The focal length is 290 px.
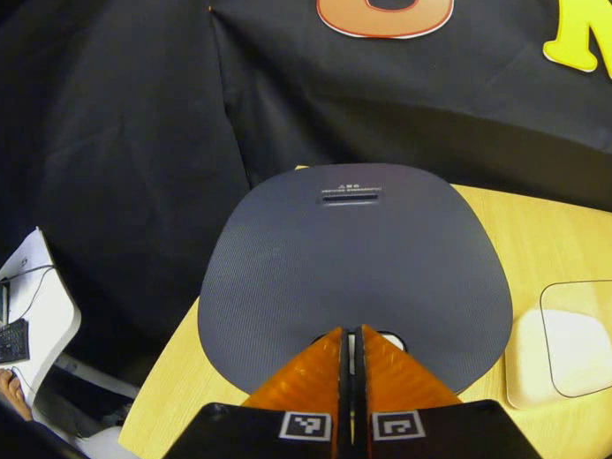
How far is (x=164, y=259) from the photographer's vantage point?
31.16 inches

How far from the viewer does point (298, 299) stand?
17.4 centimetres

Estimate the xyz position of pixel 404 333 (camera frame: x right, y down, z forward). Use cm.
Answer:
(5.4, 6.9, 14.5)

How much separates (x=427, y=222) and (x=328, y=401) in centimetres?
16.0

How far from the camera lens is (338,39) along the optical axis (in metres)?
0.431

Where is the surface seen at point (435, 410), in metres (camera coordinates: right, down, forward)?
(0.035, 0.062, 0.060)

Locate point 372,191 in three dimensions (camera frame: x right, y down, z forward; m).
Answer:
(0.055, -0.037, 0.229)

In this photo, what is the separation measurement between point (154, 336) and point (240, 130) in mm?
876

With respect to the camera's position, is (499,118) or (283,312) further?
(499,118)

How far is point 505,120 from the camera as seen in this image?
1.229 ft

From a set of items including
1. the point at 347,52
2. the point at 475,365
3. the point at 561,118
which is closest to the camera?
the point at 475,365

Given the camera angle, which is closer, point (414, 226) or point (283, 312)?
point (283, 312)

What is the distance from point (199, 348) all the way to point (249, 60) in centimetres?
69.7

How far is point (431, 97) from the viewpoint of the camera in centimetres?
42.8

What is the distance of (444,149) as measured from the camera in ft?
1.617

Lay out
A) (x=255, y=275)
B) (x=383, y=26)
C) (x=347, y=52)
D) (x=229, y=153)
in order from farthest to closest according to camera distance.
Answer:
(x=229, y=153), (x=347, y=52), (x=383, y=26), (x=255, y=275)

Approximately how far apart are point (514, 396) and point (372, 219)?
269 mm

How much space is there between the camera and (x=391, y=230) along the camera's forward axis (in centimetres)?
19.6

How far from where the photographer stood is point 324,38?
442 mm

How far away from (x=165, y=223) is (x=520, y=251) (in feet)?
2.801

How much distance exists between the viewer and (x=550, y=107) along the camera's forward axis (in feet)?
0.987

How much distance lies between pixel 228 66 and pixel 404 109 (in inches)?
18.70
